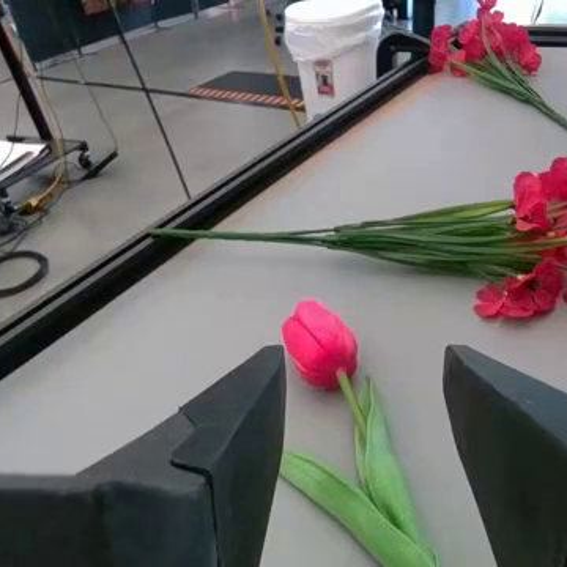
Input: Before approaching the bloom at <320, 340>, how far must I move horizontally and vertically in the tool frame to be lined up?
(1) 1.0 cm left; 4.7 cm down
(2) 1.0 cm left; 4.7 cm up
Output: 1
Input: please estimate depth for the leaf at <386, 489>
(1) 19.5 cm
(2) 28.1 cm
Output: 1
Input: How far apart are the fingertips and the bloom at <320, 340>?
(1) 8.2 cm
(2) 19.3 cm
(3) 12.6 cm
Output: 3
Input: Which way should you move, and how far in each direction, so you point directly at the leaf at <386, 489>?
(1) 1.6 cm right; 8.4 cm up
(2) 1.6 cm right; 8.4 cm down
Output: 2
